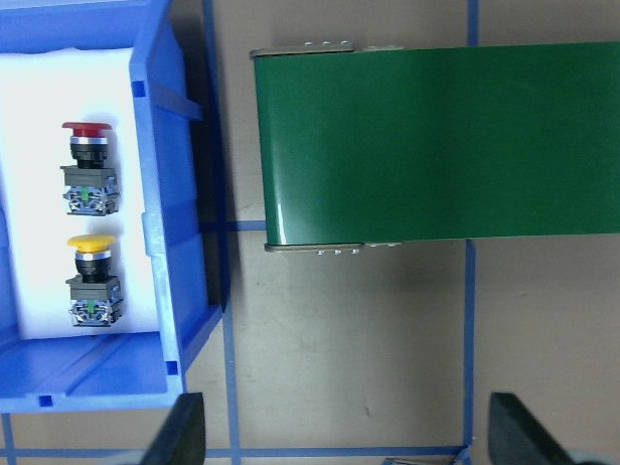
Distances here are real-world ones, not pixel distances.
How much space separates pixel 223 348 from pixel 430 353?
20.7 centimetres

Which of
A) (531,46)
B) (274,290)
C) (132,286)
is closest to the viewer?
(531,46)

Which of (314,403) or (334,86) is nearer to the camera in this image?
(334,86)

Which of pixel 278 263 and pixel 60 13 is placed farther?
pixel 278 263

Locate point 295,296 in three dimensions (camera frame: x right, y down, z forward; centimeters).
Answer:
(-1.4, 6.3, 46.1)

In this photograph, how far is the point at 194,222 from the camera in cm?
42.9

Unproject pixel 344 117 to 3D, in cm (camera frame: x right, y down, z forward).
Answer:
(2.7, -9.1, 36.9)

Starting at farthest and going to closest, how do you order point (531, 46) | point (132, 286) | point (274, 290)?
point (274, 290)
point (132, 286)
point (531, 46)

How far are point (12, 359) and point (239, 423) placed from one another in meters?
0.217

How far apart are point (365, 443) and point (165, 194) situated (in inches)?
12.82

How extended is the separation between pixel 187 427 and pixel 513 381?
16.80 inches

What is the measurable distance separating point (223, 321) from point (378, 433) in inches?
7.74

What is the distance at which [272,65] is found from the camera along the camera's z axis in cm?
36.2

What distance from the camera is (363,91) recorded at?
366 millimetres

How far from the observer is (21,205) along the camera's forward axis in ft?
1.387

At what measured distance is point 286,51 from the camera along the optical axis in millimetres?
360

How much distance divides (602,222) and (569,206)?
30mm

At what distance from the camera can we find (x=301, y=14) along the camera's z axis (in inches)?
16.62

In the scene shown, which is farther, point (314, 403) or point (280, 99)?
point (314, 403)

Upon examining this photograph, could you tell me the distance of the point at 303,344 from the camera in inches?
18.41

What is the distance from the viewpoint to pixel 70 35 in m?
0.392

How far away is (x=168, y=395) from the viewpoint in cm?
32.8

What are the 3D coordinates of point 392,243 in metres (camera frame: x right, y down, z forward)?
(0.067, 0.009, 0.383)
